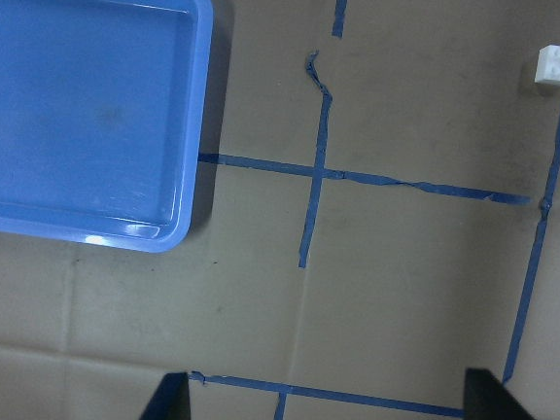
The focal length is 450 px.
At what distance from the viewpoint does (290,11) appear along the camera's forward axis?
0.450 meters

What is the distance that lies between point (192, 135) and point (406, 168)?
217mm

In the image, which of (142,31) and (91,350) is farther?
(91,350)

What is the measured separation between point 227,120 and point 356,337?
0.880 feet

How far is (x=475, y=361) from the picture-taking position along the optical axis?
1.587 feet

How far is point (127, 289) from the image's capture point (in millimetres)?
491

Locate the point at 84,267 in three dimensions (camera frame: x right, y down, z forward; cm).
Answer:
(-21.0, 6.2, 49.0)

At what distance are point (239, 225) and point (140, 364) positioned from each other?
0.630 feet

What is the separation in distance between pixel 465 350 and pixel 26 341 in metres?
0.481

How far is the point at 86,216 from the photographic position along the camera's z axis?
0.482 meters

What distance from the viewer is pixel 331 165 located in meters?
0.466

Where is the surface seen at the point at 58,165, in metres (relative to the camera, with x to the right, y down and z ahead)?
(-0.230, -0.046, 0.478)

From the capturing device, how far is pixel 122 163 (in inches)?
18.67

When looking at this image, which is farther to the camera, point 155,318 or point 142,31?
point 155,318

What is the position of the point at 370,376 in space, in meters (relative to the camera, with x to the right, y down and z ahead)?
(0.100, 0.183, 0.491)

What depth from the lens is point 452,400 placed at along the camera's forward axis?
0.490 meters

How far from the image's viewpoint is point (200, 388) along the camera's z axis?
1.642ft

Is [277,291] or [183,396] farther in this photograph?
[277,291]

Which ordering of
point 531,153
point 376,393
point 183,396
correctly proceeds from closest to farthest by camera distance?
point 183,396 → point 531,153 → point 376,393

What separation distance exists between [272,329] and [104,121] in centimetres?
28.0

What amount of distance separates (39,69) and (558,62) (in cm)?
51.1

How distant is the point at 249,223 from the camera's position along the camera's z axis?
47.6 centimetres

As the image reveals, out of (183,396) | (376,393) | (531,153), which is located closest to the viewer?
(183,396)
